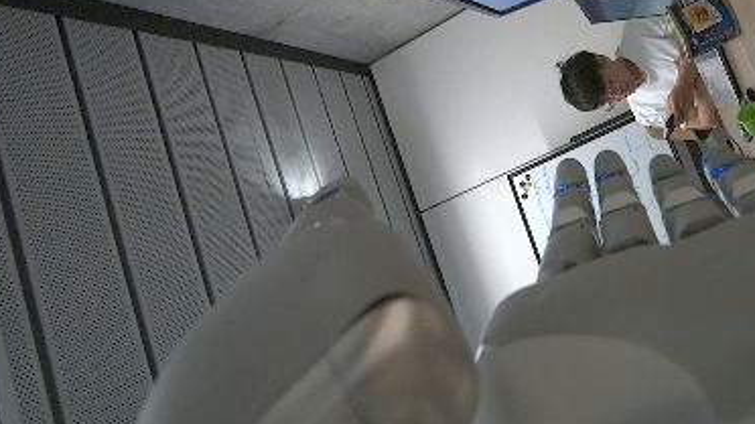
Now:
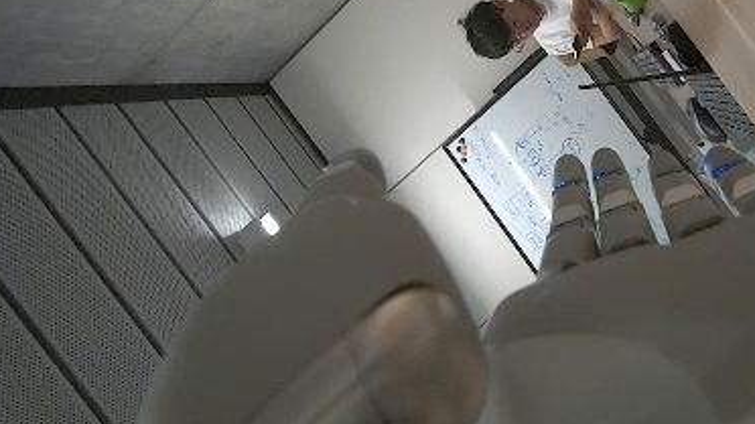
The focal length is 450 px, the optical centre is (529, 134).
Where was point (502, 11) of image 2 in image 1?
[601, 66]
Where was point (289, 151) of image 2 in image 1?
[368, 134]
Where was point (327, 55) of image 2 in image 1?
[427, 57]
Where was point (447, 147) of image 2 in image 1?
[511, 178]
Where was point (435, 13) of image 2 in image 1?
[537, 48]
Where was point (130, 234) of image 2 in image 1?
[217, 172]
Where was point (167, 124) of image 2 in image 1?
[275, 81]
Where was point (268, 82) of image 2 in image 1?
[369, 65]
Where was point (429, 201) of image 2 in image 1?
[479, 223]
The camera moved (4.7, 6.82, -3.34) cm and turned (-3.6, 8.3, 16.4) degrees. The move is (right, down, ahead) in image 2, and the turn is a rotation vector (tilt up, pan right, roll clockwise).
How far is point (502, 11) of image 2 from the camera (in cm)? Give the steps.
In image 1: (601, 66)
Lens distortion: small, but non-square pixels can throw off triangulation
Depth by eye ≈ 182.7 cm
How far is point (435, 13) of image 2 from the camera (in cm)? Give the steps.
In image 1: (537, 48)
Lens distortion: small, but non-square pixels can throw off triangulation
Depth by eye ≈ 240.3 cm
